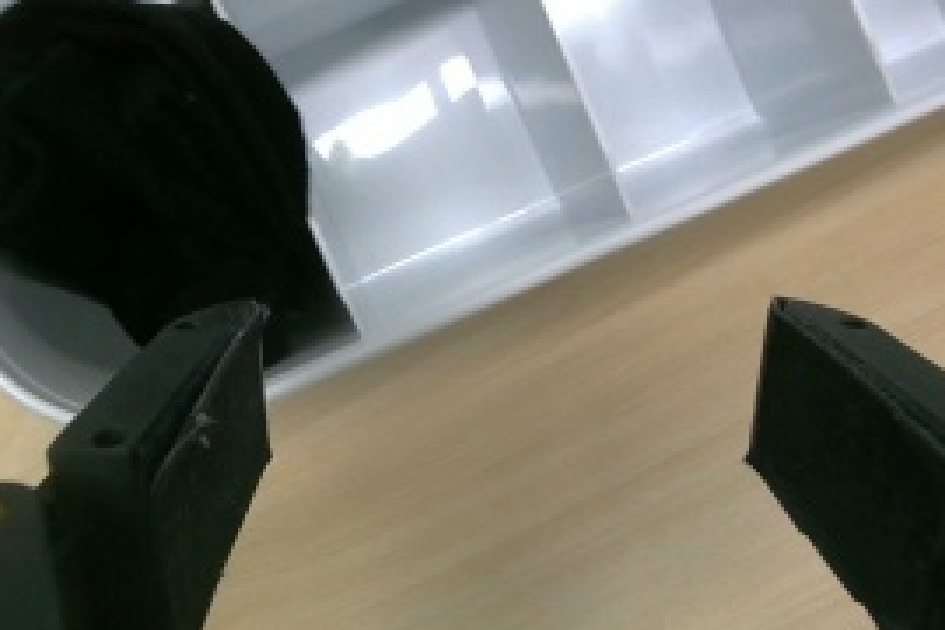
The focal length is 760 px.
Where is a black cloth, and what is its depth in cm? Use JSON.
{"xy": [113, 155], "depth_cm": 13.7}
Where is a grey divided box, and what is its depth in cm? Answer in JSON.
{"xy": [491, 99], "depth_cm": 20.9}
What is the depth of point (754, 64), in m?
0.21
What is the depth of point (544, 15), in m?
0.16
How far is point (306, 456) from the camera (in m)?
0.21
